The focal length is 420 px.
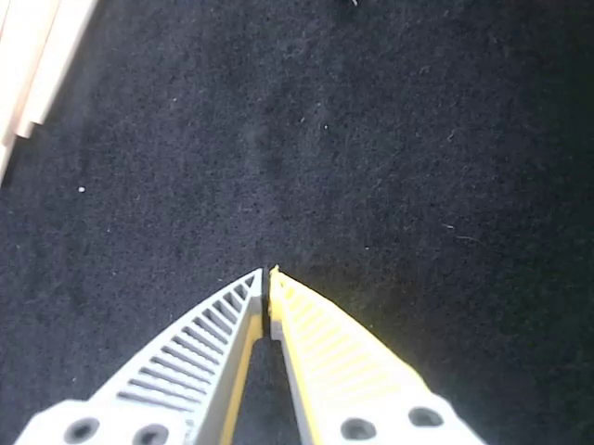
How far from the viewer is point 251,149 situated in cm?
14.5

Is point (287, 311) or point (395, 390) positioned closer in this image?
point (395, 390)

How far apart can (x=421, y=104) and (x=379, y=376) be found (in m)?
0.090

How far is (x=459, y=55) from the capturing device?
0.452 feet

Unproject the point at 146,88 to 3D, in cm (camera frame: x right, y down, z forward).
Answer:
(-5.0, -4.6, 15.2)

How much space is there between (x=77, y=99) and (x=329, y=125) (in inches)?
3.67

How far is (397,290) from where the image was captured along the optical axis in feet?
0.441

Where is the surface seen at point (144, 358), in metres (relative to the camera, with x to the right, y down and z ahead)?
(-0.031, 0.031, 0.092)

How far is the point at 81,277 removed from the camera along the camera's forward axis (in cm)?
15.0

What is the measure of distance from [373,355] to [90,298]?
105 mm

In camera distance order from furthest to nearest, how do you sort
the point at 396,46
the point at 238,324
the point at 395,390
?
the point at 396,46, the point at 238,324, the point at 395,390

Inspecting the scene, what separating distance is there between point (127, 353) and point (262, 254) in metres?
0.058

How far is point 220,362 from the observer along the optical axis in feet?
0.303

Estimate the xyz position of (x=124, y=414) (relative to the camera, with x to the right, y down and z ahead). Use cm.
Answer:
(-2.8, 3.4, 7.4)

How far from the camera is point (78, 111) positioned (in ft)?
0.509

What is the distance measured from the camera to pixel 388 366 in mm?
87

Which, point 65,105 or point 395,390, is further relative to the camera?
point 65,105

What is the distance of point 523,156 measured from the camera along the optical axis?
0.436 ft

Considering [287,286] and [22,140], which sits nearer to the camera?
[287,286]

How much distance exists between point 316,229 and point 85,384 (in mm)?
96

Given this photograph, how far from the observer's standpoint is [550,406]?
0.127m

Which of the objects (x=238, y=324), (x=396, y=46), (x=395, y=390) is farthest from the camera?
(x=396, y=46)

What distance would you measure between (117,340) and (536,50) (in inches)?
6.63
